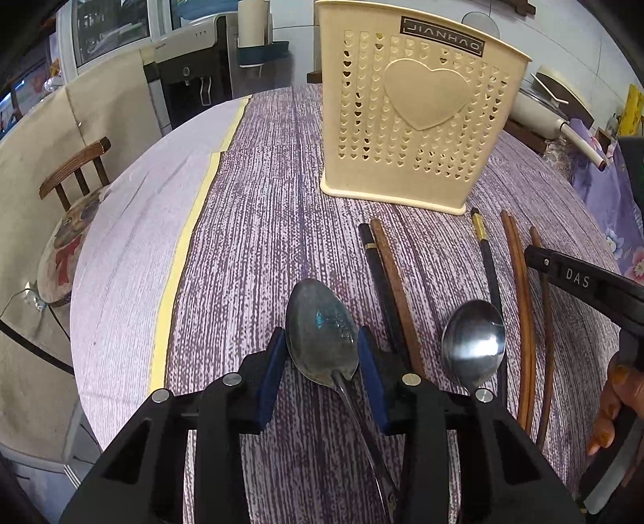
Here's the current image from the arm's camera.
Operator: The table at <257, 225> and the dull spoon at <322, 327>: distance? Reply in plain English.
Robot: The direct distance between the table at <257, 225> and the dull spoon at <322, 327> works out to 0.099 m.
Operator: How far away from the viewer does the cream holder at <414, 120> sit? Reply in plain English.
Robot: As far as I can tell, the cream holder at <414, 120> is 0.131 m from the camera.
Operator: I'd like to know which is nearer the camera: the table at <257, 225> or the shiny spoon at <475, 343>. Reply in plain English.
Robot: Out of the table at <257, 225> and the shiny spoon at <475, 343>, closest to the camera is the shiny spoon.
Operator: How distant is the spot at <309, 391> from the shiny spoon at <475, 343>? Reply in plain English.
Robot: The direct distance between the shiny spoon at <475, 343> and the spot at <309, 391> works out to 0.087 m.
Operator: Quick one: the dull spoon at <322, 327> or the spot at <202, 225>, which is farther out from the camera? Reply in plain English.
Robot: Of the spot at <202, 225> and the dull spoon at <322, 327>, the more remote from the camera is the spot at <202, 225>.
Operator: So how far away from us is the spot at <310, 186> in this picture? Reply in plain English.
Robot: From the viewpoint of this photo, the spot at <310, 186> is 0.203 m away.
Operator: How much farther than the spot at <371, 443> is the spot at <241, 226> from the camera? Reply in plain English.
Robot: With the spot at <371, 443> set to zero depth, the spot at <241, 226> sits at 0.083 m.
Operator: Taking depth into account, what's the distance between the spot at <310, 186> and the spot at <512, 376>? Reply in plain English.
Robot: As the crow flies, the spot at <310, 186> to the spot at <512, 376> is 0.210 m.
